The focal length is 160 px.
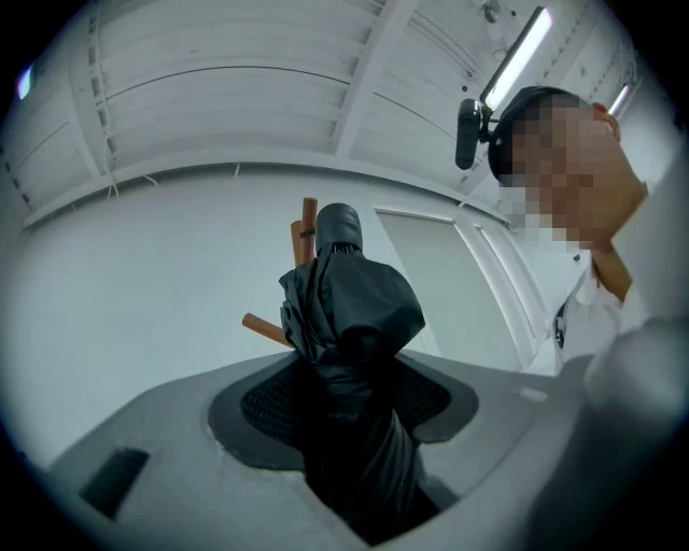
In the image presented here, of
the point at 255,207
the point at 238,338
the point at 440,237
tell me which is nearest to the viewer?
the point at 238,338

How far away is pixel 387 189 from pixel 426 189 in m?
0.819

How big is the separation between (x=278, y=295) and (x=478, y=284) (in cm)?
196.6

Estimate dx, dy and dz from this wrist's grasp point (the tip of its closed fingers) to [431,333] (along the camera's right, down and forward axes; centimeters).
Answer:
(45.9, 27.6, 68.2)

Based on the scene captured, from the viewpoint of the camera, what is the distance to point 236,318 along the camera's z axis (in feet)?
1.807

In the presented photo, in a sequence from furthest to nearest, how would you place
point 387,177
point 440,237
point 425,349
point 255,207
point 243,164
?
point 440,237 > point 387,177 > point 243,164 > point 255,207 > point 425,349

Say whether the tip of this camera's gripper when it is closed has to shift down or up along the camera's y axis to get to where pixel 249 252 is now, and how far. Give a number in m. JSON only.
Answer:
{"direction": "up", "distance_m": 0.149}

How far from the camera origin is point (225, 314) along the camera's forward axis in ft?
1.776

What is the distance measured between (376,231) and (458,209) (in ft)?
6.200

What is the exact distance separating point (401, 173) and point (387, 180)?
30.0 cm

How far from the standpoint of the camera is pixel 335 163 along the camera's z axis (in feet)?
3.617

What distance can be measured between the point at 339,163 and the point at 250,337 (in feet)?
4.162

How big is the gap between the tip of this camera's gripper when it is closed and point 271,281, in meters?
0.652

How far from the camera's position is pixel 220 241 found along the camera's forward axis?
26.63 inches

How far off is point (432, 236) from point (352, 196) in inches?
39.00

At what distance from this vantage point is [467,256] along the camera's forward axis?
172.7 cm

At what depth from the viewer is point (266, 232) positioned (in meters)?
0.788

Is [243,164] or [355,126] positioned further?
[243,164]

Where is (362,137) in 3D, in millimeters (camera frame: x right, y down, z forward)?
(144, -1129, 1120)

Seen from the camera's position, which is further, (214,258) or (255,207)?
(255,207)

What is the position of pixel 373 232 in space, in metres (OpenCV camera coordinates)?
(0.185, -0.261, 1.045)

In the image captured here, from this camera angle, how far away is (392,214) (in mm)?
1534

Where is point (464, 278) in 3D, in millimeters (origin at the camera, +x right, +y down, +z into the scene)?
(1223, 58, 1446)

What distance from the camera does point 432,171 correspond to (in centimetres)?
159.8

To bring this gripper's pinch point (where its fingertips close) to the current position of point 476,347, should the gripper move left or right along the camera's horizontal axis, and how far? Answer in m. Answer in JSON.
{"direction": "right", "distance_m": 1.055}

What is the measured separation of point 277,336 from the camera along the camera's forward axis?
0.176 metres

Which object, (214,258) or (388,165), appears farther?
(388,165)
